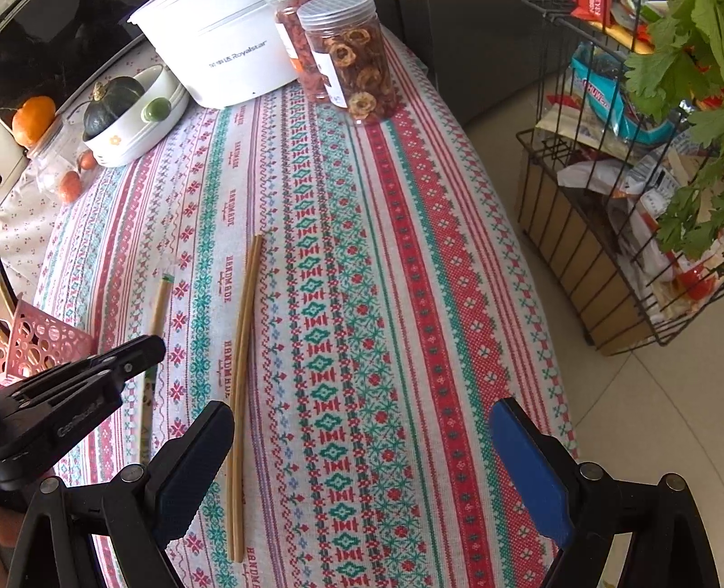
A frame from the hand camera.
Q1. I want to know how far the bare bamboo chopsticks at (x=242, y=362) is from point (x=512, y=140). Tell me briefly.
A1. Around 678 mm.

Q2. Range to point (x=175, y=200)? Tell me briefly.
A2. Looks like 298 mm.

